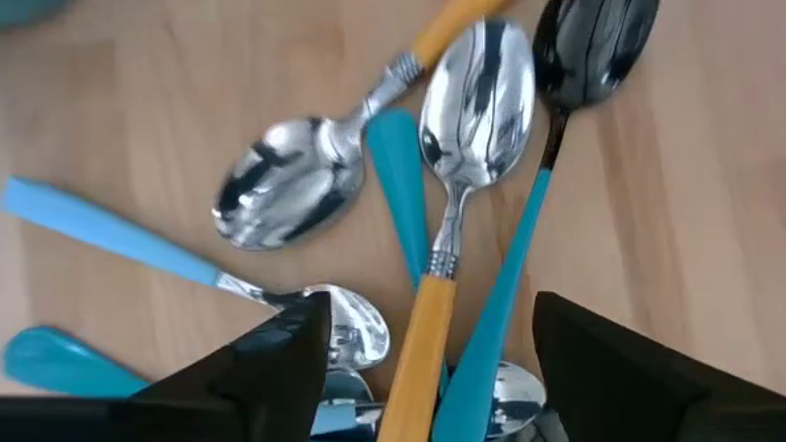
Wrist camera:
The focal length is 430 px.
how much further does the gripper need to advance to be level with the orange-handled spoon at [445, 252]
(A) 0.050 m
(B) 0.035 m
A
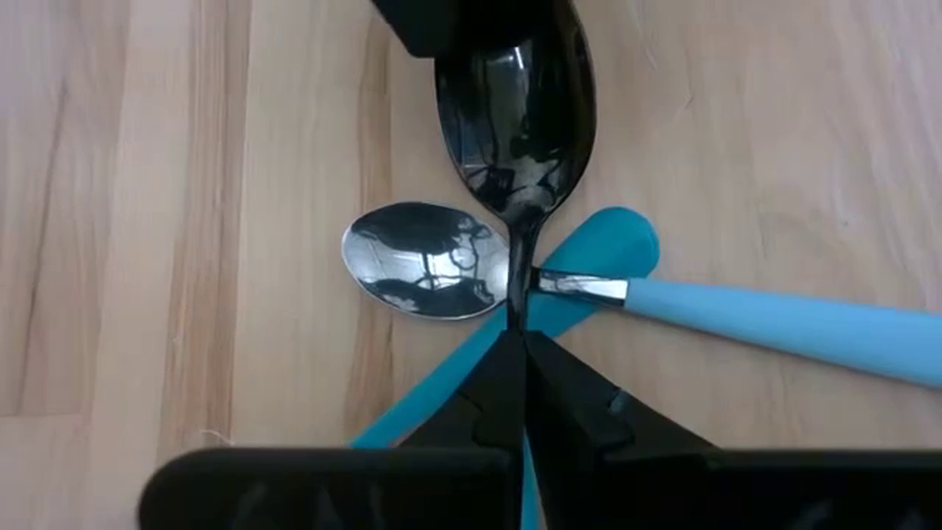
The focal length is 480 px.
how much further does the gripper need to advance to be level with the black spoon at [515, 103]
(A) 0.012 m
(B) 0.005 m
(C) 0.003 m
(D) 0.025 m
D
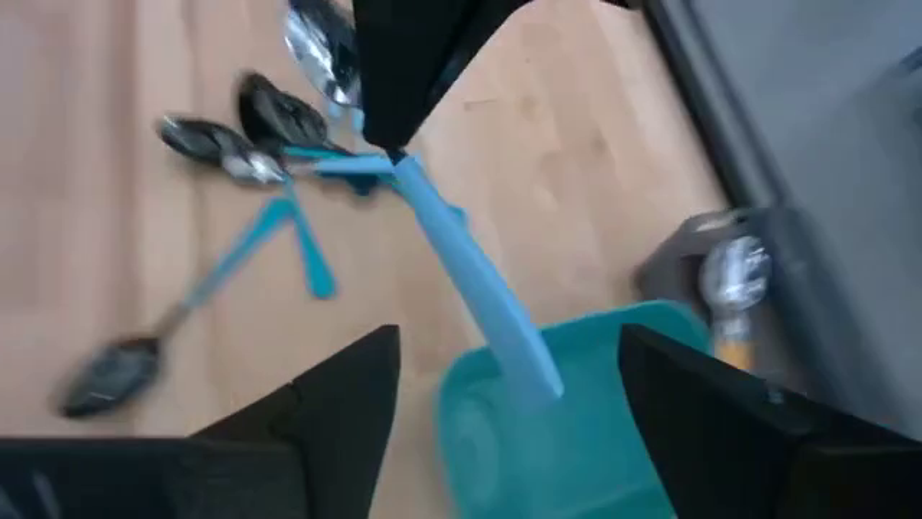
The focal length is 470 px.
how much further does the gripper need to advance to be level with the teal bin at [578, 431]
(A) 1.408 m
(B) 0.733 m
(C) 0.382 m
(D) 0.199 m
D
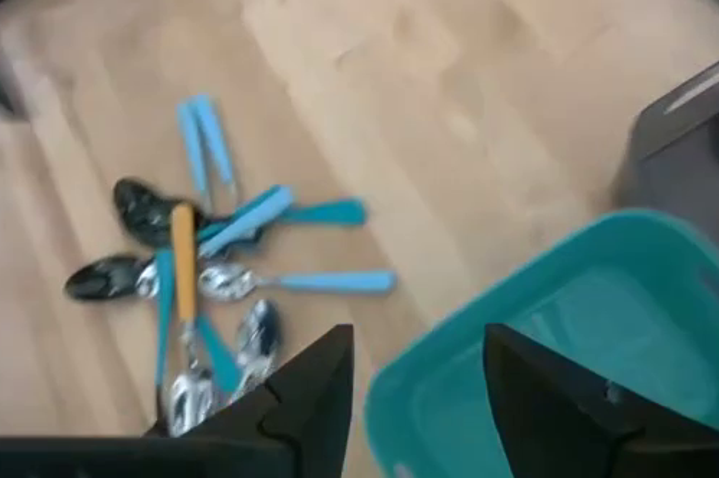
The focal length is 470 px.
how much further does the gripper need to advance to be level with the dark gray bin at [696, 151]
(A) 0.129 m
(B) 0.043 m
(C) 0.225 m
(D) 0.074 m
C
